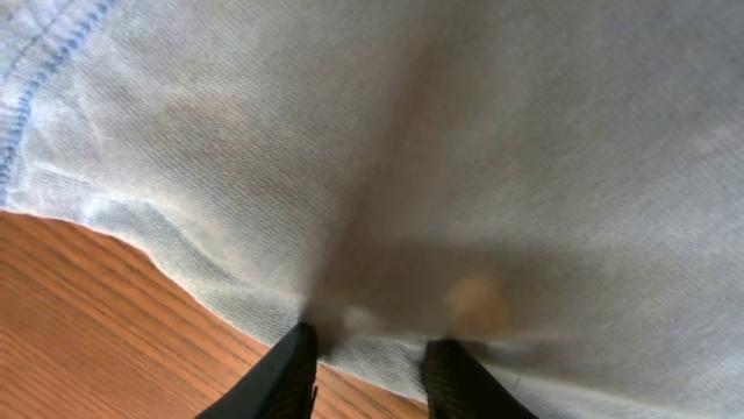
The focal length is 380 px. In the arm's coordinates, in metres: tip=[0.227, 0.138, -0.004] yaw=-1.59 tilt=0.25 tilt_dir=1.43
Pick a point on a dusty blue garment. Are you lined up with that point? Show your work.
Dusty blue garment: pixel (502, 137)
Where the gripper would land: (373, 333)
Offset right in the image ≈ 0.025 m
Offset up in the image ≈ 0.052 m
Image right, in the arm's axes = (cos(yaw), sin(yaw)) = (cos(-1.59), sin(-1.59)) = (-0.019, -1.000)
Image up, in the arm's axes = (-sin(yaw), cos(yaw)) = (1.000, -0.019)
Move = offset right × image right + offset up × image up = 0.025 × (-0.019, -1.000) + 0.052 × (1.000, -0.019) = (0.052, -0.026) m
Target = tip + move = (0.227, 0.138) + (0.052, -0.026) = (0.279, 0.112) m
Length of the move = √(0.052² + (-0.026)²) = 0.058 m
Lined up (within 0.02 m)? 0.058 ≥ 0.02, so no
